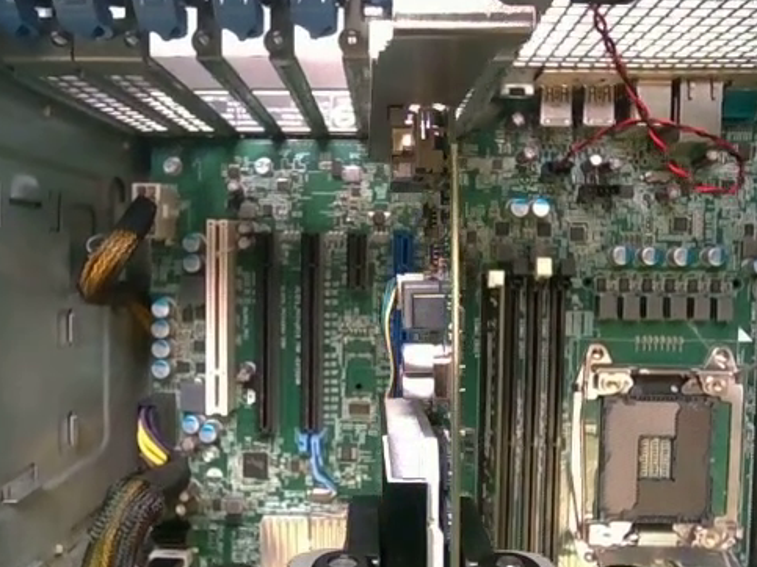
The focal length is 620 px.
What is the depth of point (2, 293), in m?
0.19
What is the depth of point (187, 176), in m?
0.28
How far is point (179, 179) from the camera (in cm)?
28.2
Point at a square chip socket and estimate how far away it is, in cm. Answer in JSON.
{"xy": [659, 451], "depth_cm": 27.8}
